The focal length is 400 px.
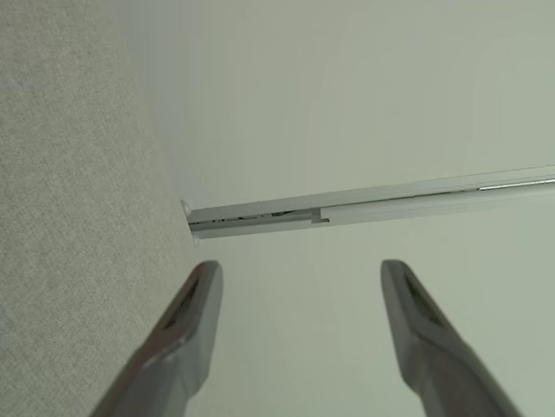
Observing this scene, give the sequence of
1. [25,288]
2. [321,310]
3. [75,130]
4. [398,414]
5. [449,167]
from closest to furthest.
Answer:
[25,288]
[75,130]
[449,167]
[321,310]
[398,414]

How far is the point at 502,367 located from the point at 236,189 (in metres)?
0.788

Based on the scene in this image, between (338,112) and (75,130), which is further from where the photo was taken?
(338,112)

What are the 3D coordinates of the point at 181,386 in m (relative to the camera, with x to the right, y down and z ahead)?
(-0.018, 0.034, 0.076)

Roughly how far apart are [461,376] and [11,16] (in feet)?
0.829

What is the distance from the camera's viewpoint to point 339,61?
66.4 centimetres

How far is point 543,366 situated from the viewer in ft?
3.021

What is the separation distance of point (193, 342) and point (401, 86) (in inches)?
26.55

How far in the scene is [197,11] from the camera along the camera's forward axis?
65.3 centimetres

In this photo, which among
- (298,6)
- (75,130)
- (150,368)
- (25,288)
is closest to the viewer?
(150,368)

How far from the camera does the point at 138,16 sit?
0.663 metres

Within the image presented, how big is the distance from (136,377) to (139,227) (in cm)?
24.9

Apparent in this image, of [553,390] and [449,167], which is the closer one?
[449,167]

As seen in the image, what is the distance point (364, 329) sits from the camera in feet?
2.963

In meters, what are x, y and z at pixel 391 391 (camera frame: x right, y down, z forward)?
(0.297, 0.478, 0.990)

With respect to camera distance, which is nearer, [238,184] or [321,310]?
[238,184]

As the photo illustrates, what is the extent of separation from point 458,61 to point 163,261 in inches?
22.51

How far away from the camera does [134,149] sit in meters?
0.329

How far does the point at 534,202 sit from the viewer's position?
0.732 metres

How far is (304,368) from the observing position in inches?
38.21

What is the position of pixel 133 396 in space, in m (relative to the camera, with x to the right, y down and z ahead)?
(-0.024, 0.032, 0.067)

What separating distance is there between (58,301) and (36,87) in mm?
111

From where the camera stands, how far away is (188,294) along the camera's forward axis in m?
0.094
